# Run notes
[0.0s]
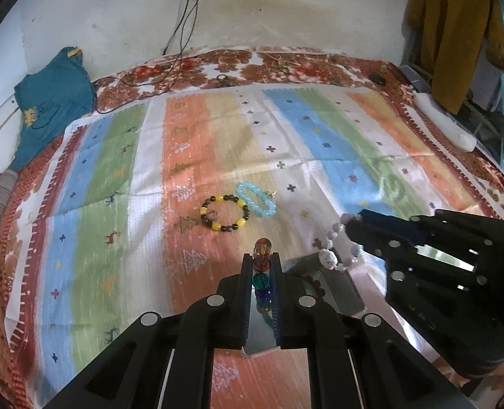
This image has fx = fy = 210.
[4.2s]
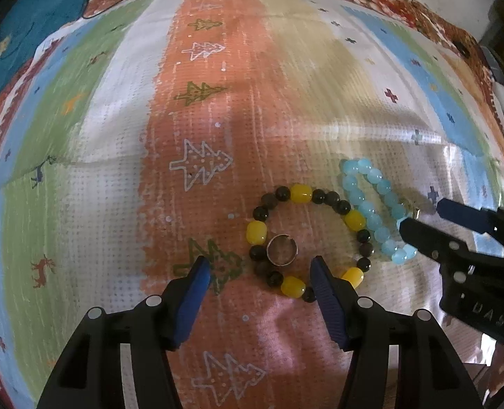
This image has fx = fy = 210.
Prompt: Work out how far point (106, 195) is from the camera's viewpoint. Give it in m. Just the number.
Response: 0.118

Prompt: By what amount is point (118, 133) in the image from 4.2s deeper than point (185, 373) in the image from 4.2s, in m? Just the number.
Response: 0.044

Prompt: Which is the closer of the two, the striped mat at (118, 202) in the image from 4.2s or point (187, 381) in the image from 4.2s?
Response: point (187, 381) in the image from 4.2s

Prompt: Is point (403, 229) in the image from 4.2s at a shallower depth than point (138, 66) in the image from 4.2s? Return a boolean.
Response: True

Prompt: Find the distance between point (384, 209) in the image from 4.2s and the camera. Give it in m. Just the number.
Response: 0.133

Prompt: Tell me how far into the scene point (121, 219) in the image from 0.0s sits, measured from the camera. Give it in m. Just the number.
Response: 0.322

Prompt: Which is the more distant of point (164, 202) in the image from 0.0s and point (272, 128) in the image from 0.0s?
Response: point (272, 128) in the image from 0.0s

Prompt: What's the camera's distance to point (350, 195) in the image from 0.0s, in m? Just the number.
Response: 0.378

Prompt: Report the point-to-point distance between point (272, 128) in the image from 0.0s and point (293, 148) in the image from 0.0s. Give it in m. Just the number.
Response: 0.090

